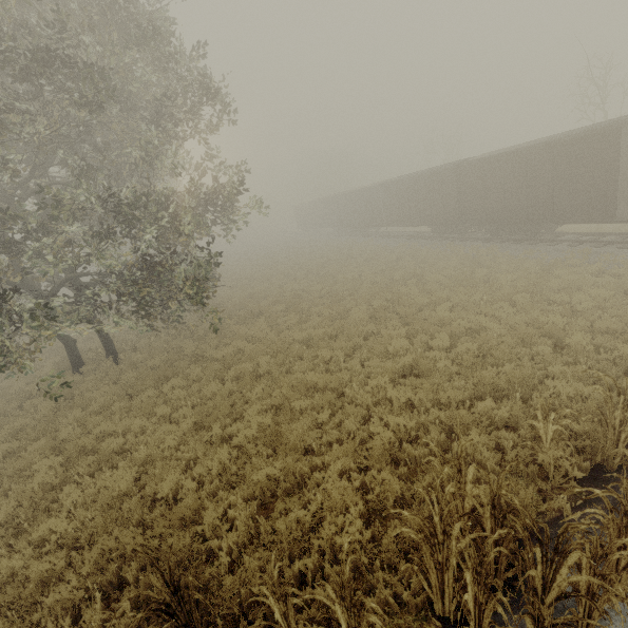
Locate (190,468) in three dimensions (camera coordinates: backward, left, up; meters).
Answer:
(-7.36, 2.65, -3.31)

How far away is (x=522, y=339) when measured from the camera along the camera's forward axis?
890cm

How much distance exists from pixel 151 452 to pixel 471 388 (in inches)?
292

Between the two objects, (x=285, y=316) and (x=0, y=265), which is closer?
(x=0, y=265)

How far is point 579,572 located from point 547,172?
55.1 ft

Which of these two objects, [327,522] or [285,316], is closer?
[327,522]

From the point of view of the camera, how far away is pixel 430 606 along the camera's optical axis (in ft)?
13.6

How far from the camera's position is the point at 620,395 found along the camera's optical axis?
4869 mm

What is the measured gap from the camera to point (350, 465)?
610cm

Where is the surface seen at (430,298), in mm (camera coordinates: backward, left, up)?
(-13058, -4535, 625)

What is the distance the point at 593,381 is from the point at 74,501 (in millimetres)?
11068

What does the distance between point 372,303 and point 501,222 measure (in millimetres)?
9778

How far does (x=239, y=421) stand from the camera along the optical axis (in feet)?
27.8

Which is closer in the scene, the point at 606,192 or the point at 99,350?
the point at 606,192

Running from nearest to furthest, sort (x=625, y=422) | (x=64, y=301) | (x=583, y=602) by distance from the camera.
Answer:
(x=583, y=602), (x=625, y=422), (x=64, y=301)

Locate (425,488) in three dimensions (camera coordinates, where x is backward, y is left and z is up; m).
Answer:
(-5.42, -1.80, -2.80)

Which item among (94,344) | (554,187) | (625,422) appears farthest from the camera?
(94,344)

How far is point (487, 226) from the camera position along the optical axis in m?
19.8

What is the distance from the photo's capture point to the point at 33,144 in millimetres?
9487

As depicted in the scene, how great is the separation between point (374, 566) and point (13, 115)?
12.2 m

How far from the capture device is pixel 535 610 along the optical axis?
11.9 ft
